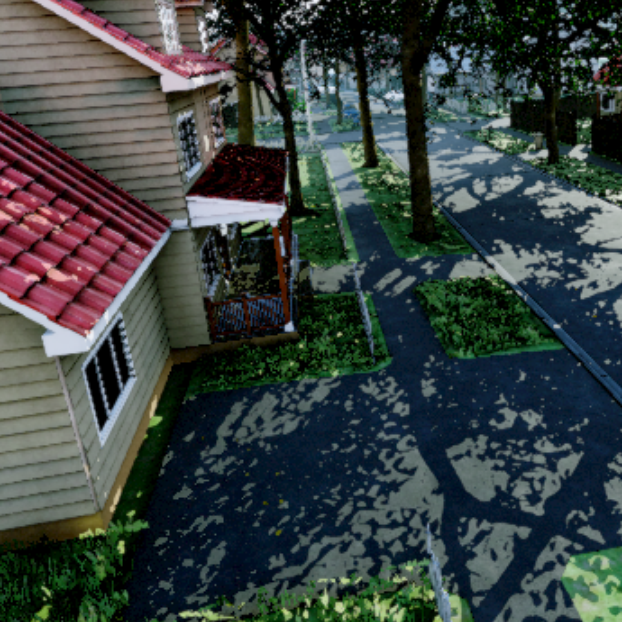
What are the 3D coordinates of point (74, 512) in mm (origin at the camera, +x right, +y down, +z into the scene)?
(-3293, 2804, 9610)

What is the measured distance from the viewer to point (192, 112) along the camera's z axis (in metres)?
14.3

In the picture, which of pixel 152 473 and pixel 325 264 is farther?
pixel 325 264

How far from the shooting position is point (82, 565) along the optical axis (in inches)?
357

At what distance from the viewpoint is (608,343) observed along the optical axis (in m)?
12.6

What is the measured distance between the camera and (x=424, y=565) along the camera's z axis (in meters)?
8.22

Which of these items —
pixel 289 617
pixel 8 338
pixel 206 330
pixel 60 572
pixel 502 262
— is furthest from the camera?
pixel 502 262

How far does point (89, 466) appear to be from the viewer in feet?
30.6

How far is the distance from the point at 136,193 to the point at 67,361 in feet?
16.4

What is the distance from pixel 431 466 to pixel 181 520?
3.95 meters

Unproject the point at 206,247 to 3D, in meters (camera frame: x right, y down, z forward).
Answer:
(-2.50, -1.67, 14.90)

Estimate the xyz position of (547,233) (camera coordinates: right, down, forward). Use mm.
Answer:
(8661, -2833, 19860)

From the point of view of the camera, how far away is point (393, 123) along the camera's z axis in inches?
2121

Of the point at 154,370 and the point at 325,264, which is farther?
the point at 325,264

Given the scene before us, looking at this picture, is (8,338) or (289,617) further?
(8,338)

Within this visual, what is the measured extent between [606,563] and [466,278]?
10133 mm

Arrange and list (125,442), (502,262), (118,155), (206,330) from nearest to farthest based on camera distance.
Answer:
(125,442), (118,155), (206,330), (502,262)

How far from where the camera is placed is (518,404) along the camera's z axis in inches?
434

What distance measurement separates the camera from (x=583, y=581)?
7549 millimetres

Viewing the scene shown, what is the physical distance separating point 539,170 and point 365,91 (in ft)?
37.1

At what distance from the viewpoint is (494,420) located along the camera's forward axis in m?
10.7

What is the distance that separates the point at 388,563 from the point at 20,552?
215 inches

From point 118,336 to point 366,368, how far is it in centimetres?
501
